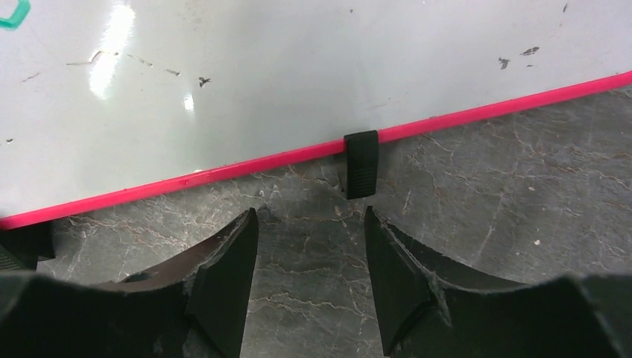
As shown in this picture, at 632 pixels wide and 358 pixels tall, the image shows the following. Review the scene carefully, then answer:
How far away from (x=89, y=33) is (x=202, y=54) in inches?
1.30

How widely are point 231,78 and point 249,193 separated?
63 mm

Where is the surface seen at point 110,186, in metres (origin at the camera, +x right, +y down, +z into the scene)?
(-0.081, 0.003, 0.128)

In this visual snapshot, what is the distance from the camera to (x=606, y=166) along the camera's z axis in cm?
15.6

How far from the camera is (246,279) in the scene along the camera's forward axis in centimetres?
12.3

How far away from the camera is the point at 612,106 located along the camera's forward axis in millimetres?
157

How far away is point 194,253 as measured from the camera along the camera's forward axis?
0.092 m

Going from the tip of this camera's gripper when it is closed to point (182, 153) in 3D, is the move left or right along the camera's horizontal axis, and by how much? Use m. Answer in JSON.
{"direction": "left", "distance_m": 0.049}

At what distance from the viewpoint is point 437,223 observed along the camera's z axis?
155mm

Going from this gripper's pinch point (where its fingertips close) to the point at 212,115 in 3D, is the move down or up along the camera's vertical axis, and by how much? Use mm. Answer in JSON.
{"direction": "up", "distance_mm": 40}

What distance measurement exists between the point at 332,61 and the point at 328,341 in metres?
0.125

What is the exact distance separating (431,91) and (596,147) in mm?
101

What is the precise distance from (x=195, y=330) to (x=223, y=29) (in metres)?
0.086

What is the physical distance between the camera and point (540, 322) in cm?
3.9

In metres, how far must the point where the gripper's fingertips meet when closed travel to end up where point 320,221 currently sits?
0.009

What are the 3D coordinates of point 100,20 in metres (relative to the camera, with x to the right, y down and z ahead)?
(-0.064, -0.048, 0.095)

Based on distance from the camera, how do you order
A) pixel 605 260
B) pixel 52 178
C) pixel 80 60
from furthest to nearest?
pixel 605 260 → pixel 52 178 → pixel 80 60

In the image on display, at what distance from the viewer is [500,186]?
156 mm

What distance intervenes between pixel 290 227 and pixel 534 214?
11.9 cm

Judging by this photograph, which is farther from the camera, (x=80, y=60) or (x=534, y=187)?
(x=534, y=187)

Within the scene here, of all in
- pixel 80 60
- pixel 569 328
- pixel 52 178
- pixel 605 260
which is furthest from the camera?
pixel 605 260

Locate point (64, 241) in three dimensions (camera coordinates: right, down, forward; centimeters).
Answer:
(-12.3, 3.0, 15.7)

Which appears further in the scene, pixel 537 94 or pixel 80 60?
pixel 537 94

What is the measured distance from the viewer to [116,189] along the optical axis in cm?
12.9

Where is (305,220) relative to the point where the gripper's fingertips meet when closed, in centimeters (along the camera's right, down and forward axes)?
(-0.3, 0.3, 0.7)

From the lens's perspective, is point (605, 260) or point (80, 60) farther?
point (605, 260)

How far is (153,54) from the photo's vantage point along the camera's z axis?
102mm
